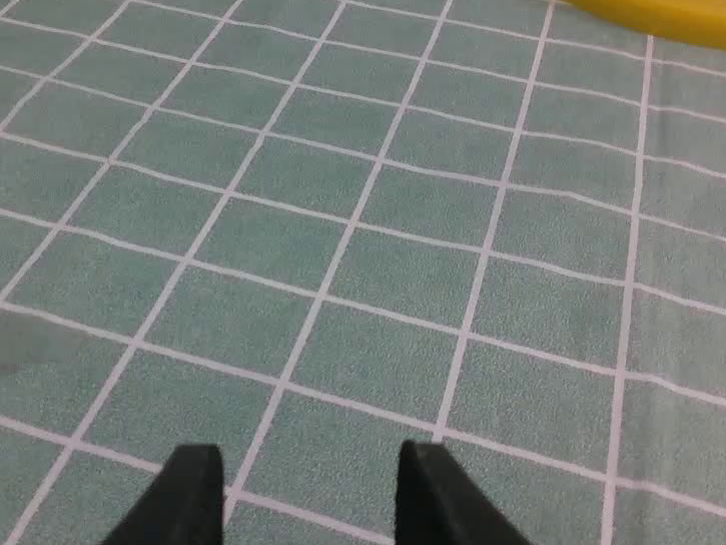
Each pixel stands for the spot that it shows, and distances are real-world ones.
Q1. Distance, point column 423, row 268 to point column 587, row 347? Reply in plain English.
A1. roughly 6 cm

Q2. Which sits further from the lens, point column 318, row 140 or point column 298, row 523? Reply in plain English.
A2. Point column 318, row 140 is the farther one.

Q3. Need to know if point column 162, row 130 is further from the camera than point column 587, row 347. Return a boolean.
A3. True

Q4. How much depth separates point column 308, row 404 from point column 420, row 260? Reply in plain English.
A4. It's 5 cm farther away.

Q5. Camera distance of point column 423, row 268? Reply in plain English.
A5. It's roughly 32 cm from the lens.

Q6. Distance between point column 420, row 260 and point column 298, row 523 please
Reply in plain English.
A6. 11 cm

